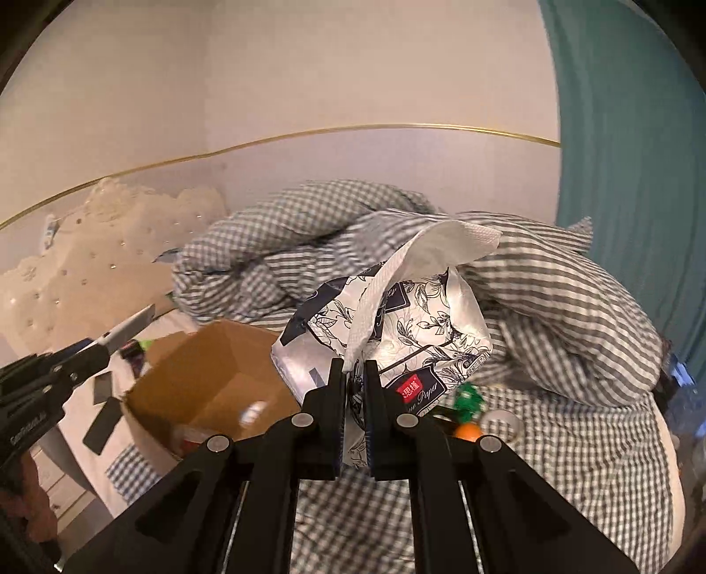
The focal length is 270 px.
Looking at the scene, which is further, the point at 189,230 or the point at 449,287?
the point at 189,230

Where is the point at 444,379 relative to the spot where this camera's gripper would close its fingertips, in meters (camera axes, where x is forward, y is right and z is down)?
(0.005, 0.047, 0.007)

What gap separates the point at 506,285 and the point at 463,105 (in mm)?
1064

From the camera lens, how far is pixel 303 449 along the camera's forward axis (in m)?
0.070

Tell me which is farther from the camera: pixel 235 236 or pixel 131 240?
pixel 131 240

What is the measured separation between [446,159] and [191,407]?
1.329 m

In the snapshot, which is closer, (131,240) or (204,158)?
(131,240)

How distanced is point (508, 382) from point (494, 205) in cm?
95.1

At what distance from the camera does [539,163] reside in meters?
0.941

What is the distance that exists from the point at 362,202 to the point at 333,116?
0.922 m

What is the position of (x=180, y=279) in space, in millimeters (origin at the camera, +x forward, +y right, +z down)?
(547, -406, -40)

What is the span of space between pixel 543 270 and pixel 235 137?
1770 mm

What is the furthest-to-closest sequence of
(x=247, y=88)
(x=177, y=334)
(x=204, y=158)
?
(x=204, y=158) > (x=247, y=88) > (x=177, y=334)

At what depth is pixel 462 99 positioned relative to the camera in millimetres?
938

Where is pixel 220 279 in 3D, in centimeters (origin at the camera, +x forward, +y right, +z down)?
(60.3, -31.9, -4.0)

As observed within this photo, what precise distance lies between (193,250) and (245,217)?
0.147m

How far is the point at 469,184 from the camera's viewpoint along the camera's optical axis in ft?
3.695

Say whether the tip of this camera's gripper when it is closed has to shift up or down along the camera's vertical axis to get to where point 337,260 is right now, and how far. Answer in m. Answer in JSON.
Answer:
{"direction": "up", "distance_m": 0.113}

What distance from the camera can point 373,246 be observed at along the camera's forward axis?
0.515 metres

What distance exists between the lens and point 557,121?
2.626ft

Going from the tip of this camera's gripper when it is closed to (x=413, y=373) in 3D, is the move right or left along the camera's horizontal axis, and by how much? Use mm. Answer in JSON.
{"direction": "right", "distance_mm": 29}

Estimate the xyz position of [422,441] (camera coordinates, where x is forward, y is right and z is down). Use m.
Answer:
(0.067, 0.019, 0.041)

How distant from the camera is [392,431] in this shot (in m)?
0.076

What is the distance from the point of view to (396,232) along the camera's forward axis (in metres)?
0.479

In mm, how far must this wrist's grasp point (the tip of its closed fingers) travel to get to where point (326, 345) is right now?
19

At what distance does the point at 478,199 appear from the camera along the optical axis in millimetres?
1145

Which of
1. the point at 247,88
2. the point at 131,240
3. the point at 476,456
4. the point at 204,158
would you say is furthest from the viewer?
the point at 204,158
